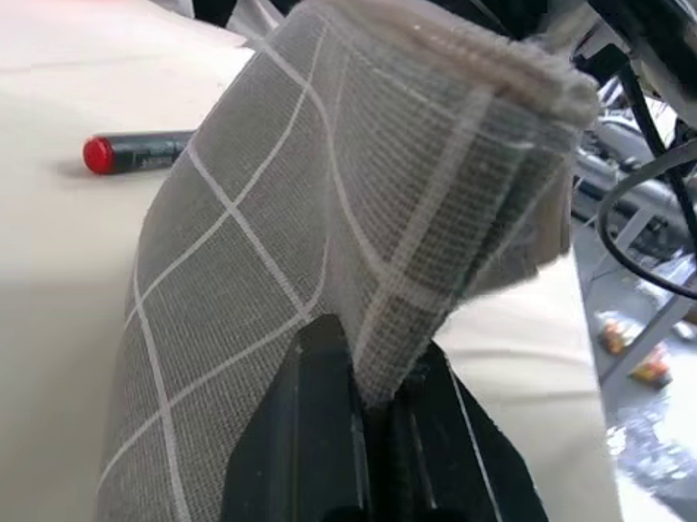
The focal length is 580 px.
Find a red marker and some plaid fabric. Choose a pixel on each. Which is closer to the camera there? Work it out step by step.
Red marker: pixel (112, 154), depth: about 28.0 cm
Plaid fabric: pixel (366, 181), depth: about 7.3 cm
Compare the depths: 7.3 < 28.0
Closer to the camera: plaid fabric
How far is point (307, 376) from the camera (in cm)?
6.6
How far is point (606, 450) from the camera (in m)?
0.261
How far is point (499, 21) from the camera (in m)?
0.174
